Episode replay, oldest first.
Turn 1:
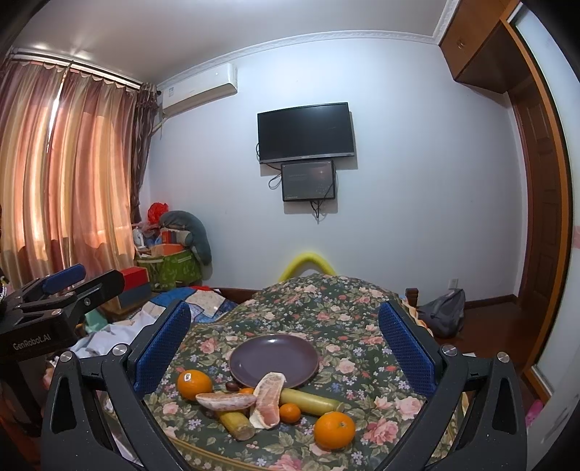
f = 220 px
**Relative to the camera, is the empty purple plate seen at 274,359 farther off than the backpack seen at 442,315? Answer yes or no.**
no

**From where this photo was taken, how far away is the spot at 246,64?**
about 1.62 m

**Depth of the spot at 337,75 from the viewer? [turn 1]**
about 1.45 m

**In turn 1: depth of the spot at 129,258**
about 1.60 m

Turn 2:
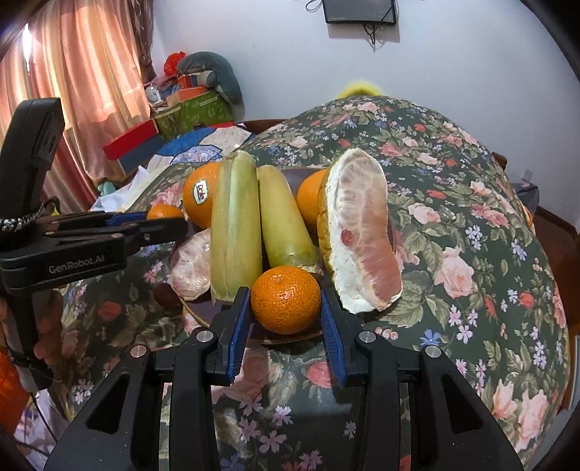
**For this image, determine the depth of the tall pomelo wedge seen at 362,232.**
about 0.13 m

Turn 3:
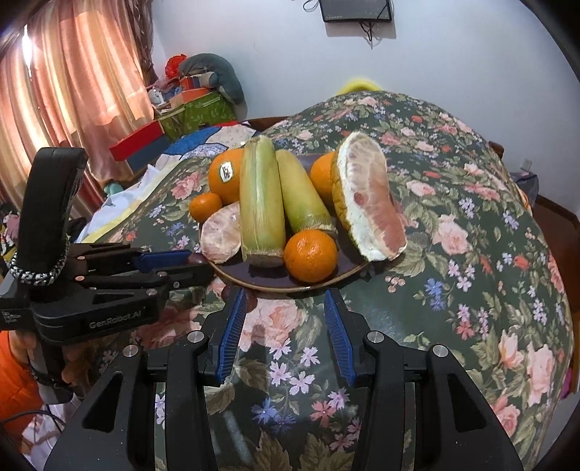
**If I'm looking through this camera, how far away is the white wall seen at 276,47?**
about 1.08 m

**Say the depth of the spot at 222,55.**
about 1.23 m

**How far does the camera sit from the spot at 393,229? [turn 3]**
about 0.15 m

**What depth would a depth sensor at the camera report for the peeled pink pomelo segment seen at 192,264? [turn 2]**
about 0.16 m

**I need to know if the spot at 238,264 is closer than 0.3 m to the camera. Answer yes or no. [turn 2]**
yes

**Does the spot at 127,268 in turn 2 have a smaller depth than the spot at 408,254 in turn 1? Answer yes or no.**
yes

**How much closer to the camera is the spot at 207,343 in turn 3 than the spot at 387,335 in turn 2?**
0.05 m

